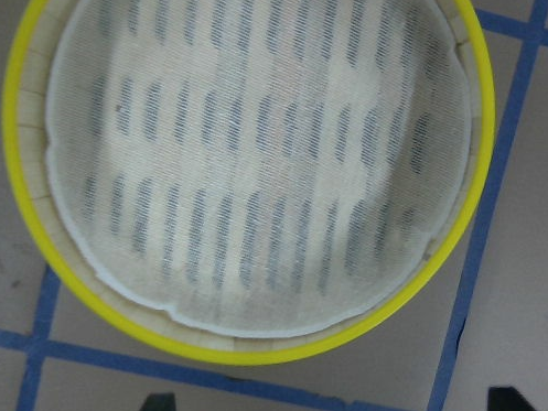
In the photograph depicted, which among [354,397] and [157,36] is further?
[354,397]

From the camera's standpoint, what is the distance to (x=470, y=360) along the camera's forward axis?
0.991 feet

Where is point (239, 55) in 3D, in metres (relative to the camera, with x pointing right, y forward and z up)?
(-0.017, 0.261, 0.076)

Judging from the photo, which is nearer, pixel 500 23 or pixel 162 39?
pixel 162 39

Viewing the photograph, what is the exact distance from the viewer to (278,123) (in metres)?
0.265

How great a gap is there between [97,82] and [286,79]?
0.310 ft

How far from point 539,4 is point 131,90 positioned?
0.231m

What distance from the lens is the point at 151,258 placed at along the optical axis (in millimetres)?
267

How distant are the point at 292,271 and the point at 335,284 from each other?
0.024 meters

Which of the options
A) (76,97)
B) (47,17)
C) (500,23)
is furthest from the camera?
(500,23)

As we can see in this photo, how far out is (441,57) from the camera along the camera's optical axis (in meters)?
0.259

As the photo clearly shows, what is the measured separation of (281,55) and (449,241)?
0.412 ft

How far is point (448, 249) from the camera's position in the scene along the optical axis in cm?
24.3

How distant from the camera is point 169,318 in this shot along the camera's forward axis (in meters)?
0.251

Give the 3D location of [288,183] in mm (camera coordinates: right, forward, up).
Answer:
(8, 269, 12)

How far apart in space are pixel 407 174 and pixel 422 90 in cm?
4.4

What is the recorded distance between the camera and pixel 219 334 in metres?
0.255

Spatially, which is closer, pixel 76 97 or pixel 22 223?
pixel 76 97

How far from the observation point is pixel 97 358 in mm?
295

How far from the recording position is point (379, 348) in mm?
298

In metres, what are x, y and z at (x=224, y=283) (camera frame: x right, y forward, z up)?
(-0.026, 0.271, -0.042)

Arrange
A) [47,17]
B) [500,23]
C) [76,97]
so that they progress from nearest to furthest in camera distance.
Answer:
1. [47,17]
2. [76,97]
3. [500,23]

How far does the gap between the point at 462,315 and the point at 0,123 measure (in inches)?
11.17
